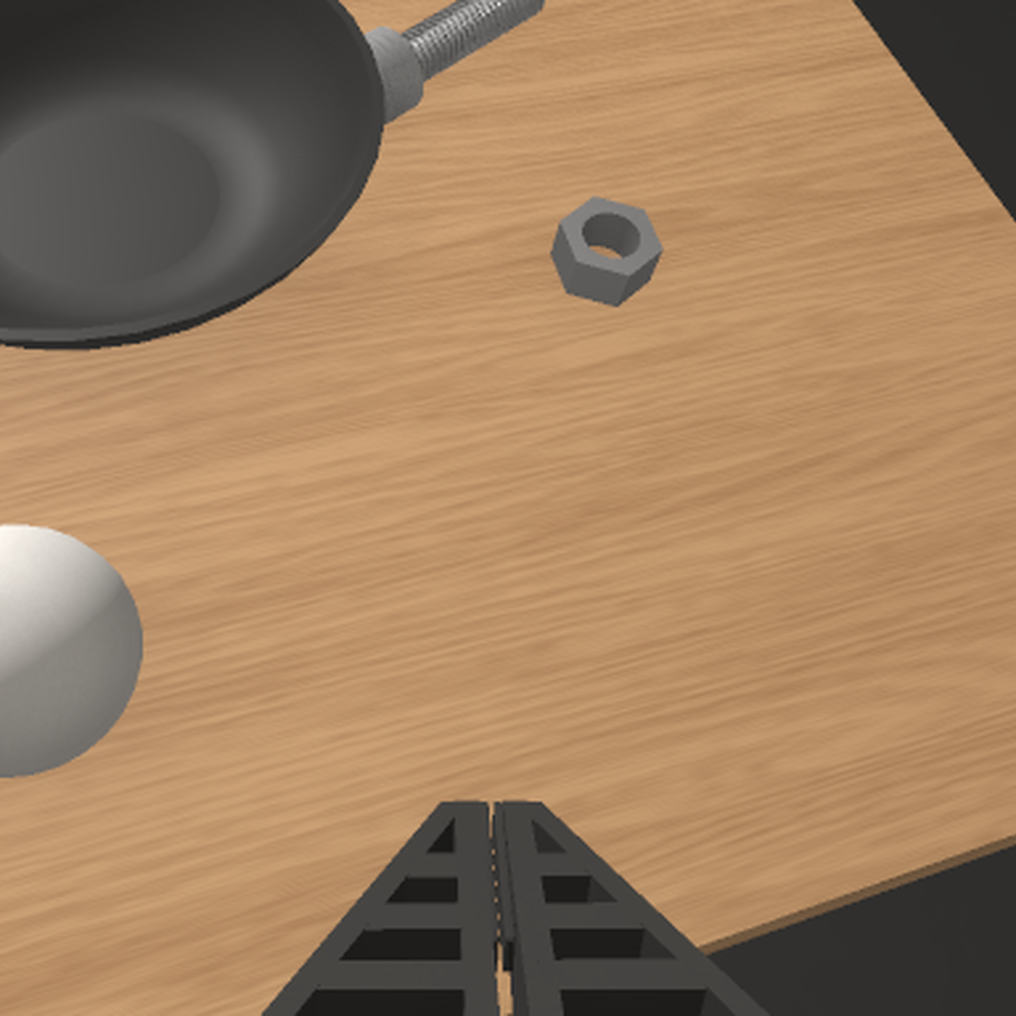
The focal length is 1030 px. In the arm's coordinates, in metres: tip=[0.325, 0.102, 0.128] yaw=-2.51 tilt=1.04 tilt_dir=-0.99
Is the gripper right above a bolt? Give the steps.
Bolt: at (440, 46)
Spot straight below the gripper: (422, 910)
Gap right in the image ≈ 0.006 m
Gap up in the image ≈ 0.242 m
Image right, in the arm's axes = (cos(yaw), sin(yaw)) = (cos(-2.51), sin(-2.51)) = (-0.807, -0.590)
Image up, in the arm's axes = (-sin(yaw), cos(yaw)) = (0.590, -0.807)
Move = gap right · image right + gap up · image up = 0.006 · (-0.807, -0.590) + 0.242 · (0.590, -0.807) = (0.138, -0.199) m
Goal = tip + move = (0.325, 0.102) + (0.138, -0.199) = (0.463, -0.097) m
Length of the move = √(0.138² + (-0.199)²) = 0.242 m
Lined up (within 0.02 m)? 0.242 ≥ 0.02, so no
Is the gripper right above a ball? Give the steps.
Ball: at (9, 652)
Spot straight below the gripper: (422, 910)
Gap right in the image ≈ -0.076 m
Gap up in the image ≈ 0.036 m
Image right, in the arm's axes = (cos(yaw), sin(yaw)) = (cos(-2.51), sin(-2.51)) = (-0.807, -0.590)
Image up, in the arm's axes = (-sin(yaw), cos(yaw)) = (0.590, -0.807)
Move = gap right · image right + gap up · image up = -0.076 · (-0.807, -0.590) + 0.036 · (0.590, -0.807) = (0.083, 0.016) m
Goal = tip + move = (0.325, 0.102) + (0.083, 0.016) = (0.408, 0.118) m
Length of the move = √(0.083² + 0.016²) = 0.085 m
Lined up (within 0.02 m)? 0.085 ≥ 0.02, so no
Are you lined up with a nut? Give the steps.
Nut: at (612, 236)
Spot straight below the gripper: (422, 910)
Gap right in the image ≈ 0.056 m
Gap up in the image ≈ 0.182 m
Image right, in the arm's axes = (cos(yaw), sin(yaw)) = (cos(-2.51), sin(-2.51)) = (-0.807, -0.590)
Image up, in the arm's axes = (-sin(yaw), cos(yaw)) = (0.590, -0.807)
Move = gap right · image right + gap up · image up = 0.056 · (-0.807, -0.590) + 0.182 · (0.590, -0.807) = (0.062, -0.180) m
Goal = tip + move = (0.325, 0.102) + (0.062, -0.180) = (0.387, -0.078) m
Length of the move = √(0.062² + (-0.180)²) = 0.190 m
Lined up (within 0.02 m)? 0.190 ≥ 0.02, so no
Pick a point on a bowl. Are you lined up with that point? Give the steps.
Bowl: at (62, 157)
Spot straight below the gripper: (422, 910)
Gap right in the image ≈ -0.101 m
Gap up in the image ≈ 0.200 m
Image right, in the arm's axes = (cos(yaw), sin(yaw)) = (cos(-2.51), sin(-2.51)) = (-0.807, -0.590)
Image up, in the arm's axes = (-sin(yaw), cos(yaw)) = (0.590, -0.807)
Move = gap right · image right + gap up · image up = -0.101 · (-0.807, -0.590) + 0.200 · (0.590, -0.807) = (0.200, -0.102) m
Goal = tip + move = (0.325, 0.102) + (0.200, -0.102) = (0.525, 0.000) m
Length of the move = √(0.200² + (-0.102)²) = 0.225 m
Lined up (within 0.02 m)? 0.225 ≥ 0.02, so no
